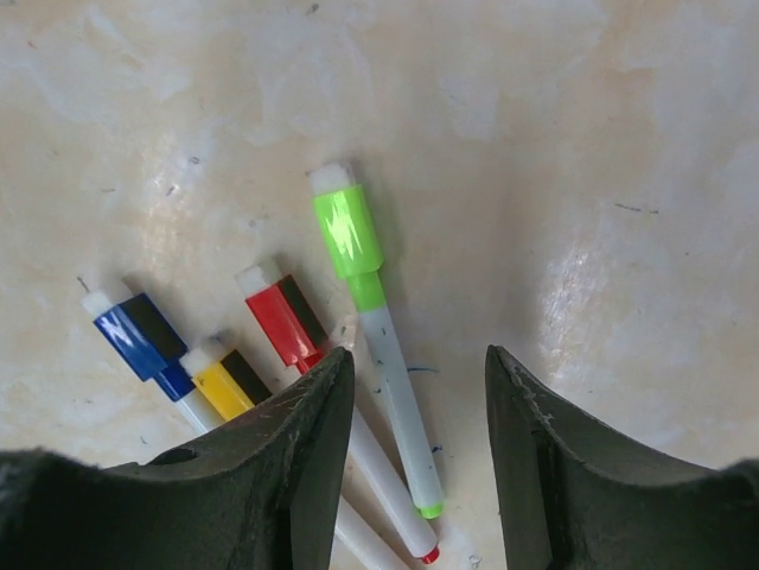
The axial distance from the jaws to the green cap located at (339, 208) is 1.0 inches.
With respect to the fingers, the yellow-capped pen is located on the left.
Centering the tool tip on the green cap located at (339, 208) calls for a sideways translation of 0.8 inches left.
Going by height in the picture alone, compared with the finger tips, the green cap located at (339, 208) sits higher.
